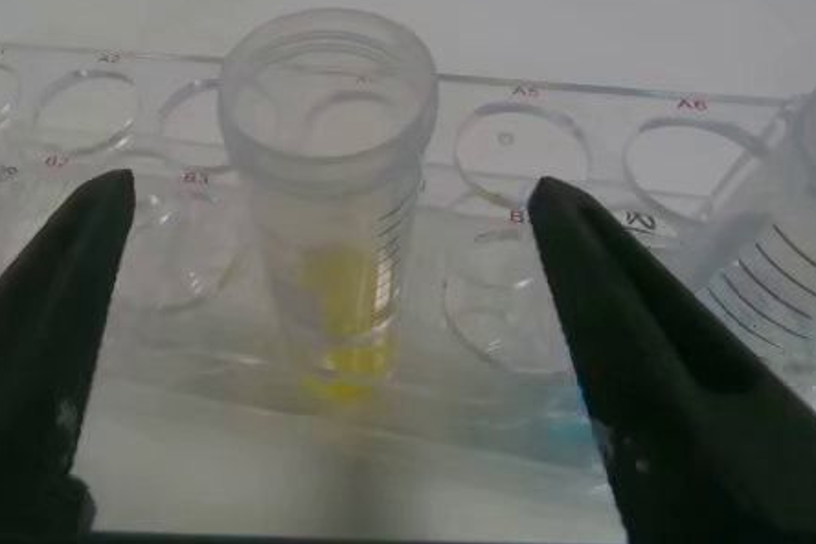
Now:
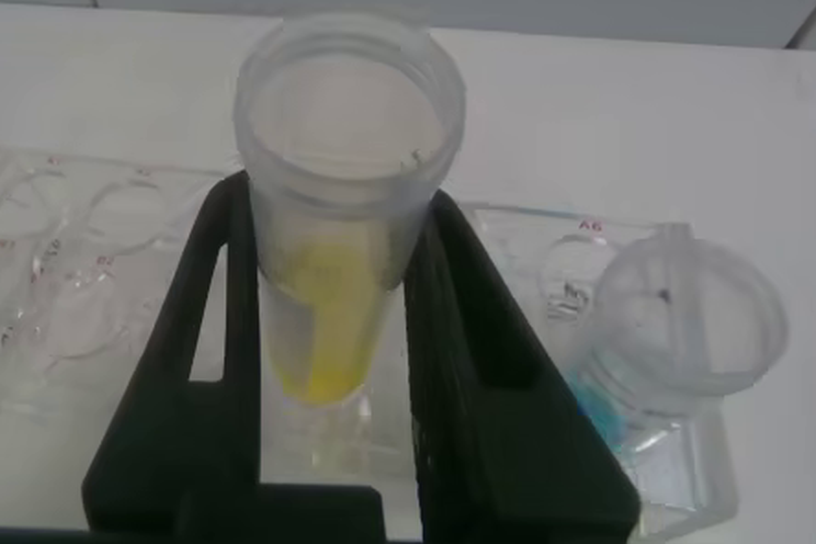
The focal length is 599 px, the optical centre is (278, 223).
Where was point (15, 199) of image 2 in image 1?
out of view
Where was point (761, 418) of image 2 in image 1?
out of view
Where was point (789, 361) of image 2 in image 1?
out of view
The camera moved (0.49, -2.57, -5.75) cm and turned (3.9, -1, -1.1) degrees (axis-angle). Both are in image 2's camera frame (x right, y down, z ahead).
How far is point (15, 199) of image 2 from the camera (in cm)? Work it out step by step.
Same point in image 1: out of view, so can't triangulate
Depth by eye ≈ 30.7 cm
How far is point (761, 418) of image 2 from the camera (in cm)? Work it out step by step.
Same point in image 1: out of view, so can't triangulate
Depth by eye ≈ 21.6 cm
